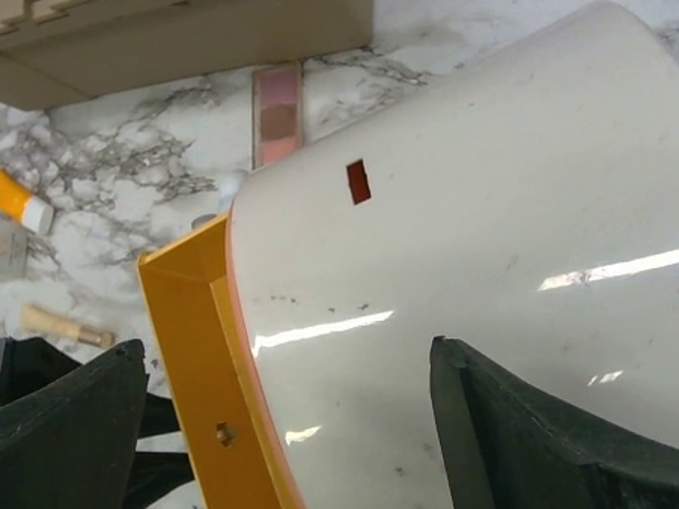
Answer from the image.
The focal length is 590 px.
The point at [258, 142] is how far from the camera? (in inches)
20.6 inches
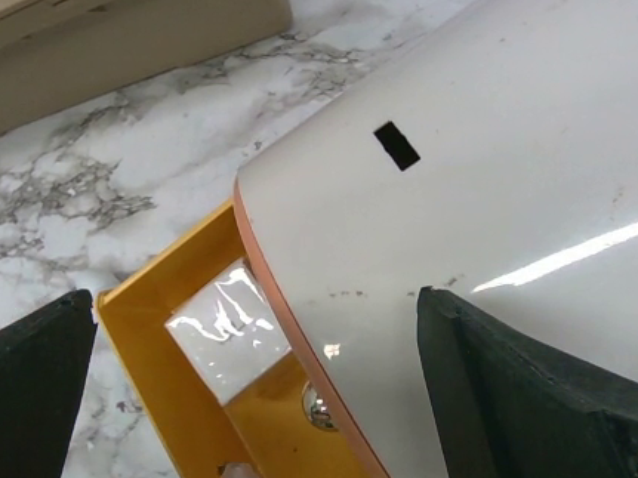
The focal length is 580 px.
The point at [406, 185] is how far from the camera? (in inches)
7.2 inches
